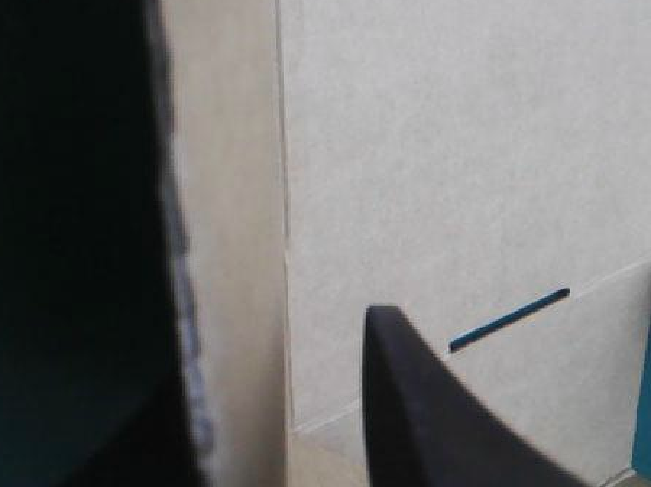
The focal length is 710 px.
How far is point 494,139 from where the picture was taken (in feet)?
0.682

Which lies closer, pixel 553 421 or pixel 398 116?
pixel 398 116

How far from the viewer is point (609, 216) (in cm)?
26.0

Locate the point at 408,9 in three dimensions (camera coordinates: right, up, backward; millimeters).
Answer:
(20, 57, -172)

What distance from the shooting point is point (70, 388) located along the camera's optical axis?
0.153 metres

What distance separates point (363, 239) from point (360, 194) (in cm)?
1.2

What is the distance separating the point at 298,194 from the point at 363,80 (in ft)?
0.106

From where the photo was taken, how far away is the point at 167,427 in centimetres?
8.4

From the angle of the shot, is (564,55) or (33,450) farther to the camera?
(564,55)

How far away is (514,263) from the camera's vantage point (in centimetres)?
23.0

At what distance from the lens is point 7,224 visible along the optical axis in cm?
13.5

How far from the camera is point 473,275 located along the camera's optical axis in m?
0.217

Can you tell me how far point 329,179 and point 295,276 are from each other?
2.5 centimetres

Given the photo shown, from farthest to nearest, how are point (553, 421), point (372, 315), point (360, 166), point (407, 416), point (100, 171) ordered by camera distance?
1. point (553, 421)
2. point (360, 166)
3. point (100, 171)
4. point (372, 315)
5. point (407, 416)

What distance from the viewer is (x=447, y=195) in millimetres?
203

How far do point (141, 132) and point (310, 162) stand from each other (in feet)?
0.131

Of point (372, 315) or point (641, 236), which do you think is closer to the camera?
point (372, 315)

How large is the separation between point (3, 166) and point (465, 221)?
0.128 meters

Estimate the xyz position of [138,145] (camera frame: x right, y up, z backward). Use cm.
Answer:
(-3.9, 2.0, -14.6)

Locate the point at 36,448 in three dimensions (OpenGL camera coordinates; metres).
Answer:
(-0.060, -0.043, -0.153)

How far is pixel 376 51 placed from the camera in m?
0.170

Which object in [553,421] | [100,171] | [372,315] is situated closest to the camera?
[372,315]

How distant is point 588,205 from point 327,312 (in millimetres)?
116
